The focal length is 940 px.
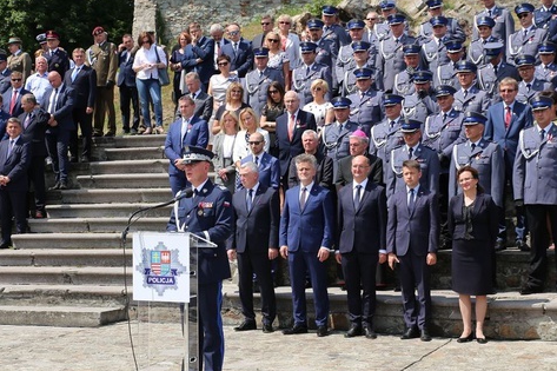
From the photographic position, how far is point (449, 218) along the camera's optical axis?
9404 millimetres

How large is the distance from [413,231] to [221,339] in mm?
2848

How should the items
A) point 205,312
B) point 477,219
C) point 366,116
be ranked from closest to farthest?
point 205,312
point 477,219
point 366,116

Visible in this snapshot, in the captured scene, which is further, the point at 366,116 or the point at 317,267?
the point at 366,116

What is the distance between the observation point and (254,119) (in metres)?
10.7

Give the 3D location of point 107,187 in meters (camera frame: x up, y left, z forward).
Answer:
(-0.04, 2.50, 13.62)

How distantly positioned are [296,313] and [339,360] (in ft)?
5.10

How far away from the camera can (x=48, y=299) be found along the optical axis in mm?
11079

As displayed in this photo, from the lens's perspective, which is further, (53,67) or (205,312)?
(53,67)

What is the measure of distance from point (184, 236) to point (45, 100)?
24.8 feet

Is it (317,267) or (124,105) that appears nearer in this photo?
(317,267)

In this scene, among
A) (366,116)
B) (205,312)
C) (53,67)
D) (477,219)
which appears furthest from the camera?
(53,67)

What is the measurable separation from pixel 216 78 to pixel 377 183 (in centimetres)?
393

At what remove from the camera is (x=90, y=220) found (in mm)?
12581

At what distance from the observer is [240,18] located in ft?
84.5

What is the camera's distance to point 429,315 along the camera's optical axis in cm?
925

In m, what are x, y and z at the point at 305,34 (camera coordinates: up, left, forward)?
(2.28, -0.41, 14.10)

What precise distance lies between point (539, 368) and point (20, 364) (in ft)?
14.5

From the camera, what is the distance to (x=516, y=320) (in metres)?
9.04

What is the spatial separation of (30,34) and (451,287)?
3012 cm

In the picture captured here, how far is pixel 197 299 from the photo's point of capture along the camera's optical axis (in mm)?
6856

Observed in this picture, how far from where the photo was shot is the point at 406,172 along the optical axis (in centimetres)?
937

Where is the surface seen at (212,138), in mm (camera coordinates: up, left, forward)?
(605, 847, 11997)
